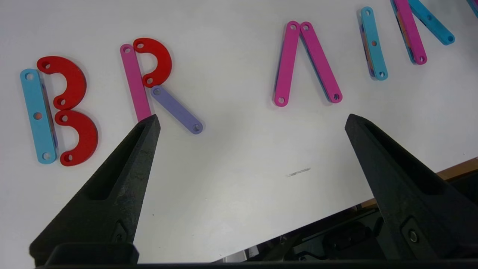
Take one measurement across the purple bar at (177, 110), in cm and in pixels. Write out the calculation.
Real size ≈ 8.9 cm
Edges: (153, 87), (201, 132)
Apparent size = √((201 − 153)² + (132 − 87)²) = 66 px
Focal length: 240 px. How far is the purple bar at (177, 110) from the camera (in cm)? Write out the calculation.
Distance from the camera = focal length × real size ÷ apparent size = 240 × 8.9 ÷ 66 = 32.4 cm
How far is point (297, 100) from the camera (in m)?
0.357
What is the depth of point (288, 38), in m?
0.353
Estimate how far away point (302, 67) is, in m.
0.364
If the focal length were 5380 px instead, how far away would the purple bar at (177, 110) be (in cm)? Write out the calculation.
Distance from the camera = focal length × real size ÷ apparent size = 5380 × 8.9 ÷ 66 = 725.5 cm
